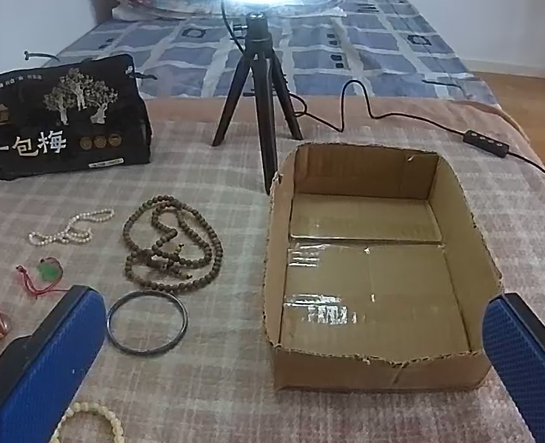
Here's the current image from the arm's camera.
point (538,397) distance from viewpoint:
8 cm.
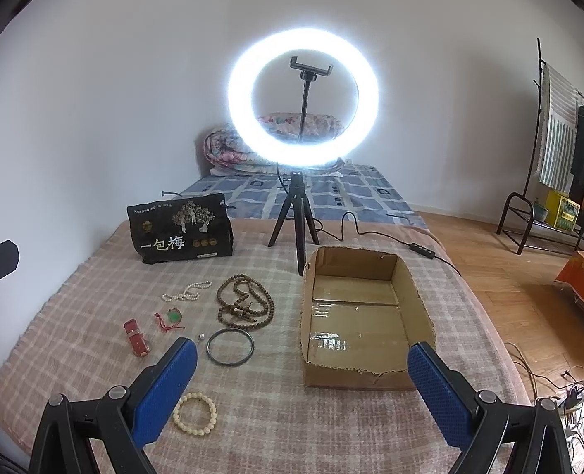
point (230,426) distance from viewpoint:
23 cm.
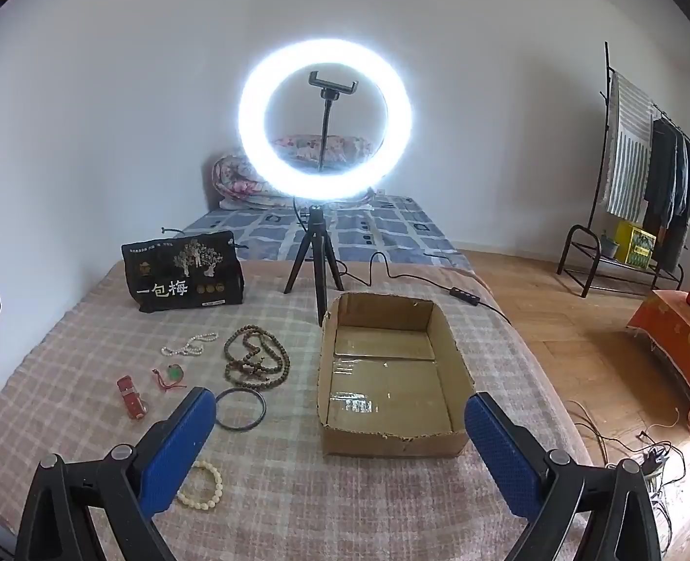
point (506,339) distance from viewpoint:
50 cm.
